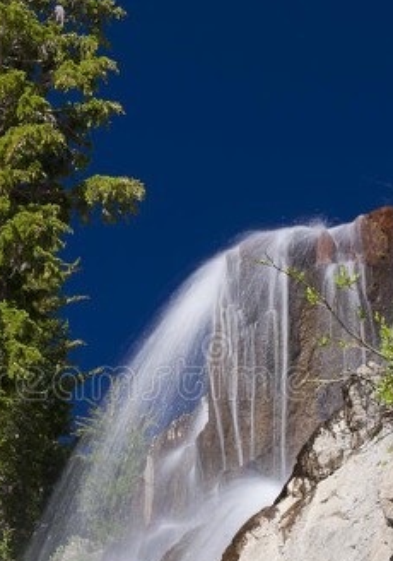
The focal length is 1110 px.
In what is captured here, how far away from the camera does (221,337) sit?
66.9 ft

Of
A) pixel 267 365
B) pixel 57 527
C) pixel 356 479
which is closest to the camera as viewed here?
pixel 356 479

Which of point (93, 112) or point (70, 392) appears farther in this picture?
point (70, 392)

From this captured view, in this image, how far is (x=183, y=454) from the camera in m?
22.3

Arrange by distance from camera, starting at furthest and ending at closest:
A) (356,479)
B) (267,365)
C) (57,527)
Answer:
(57,527), (267,365), (356,479)

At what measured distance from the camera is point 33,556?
2290cm

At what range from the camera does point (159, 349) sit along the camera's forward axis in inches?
870

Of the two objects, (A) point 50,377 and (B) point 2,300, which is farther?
(A) point 50,377

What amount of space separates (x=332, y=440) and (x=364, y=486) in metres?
0.60

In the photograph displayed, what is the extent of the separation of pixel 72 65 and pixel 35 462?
9085 millimetres

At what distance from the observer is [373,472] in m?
6.20

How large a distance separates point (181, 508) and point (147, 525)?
973 mm

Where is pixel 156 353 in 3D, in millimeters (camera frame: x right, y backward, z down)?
(-803, -22207, 1454)

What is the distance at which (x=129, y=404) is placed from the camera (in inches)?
1032

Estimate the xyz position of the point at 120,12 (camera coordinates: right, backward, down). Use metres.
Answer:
(-1.57, -23.16, -5.45)

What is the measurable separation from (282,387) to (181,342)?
3.23 m

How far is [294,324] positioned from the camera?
1938cm

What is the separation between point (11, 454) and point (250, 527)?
18670 millimetres

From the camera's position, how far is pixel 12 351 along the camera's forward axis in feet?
60.8

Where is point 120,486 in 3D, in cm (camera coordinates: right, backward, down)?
(-170, -2463, 462)

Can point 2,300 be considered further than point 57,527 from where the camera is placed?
No

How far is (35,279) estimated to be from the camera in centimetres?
1995

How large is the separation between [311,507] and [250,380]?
13.0 metres
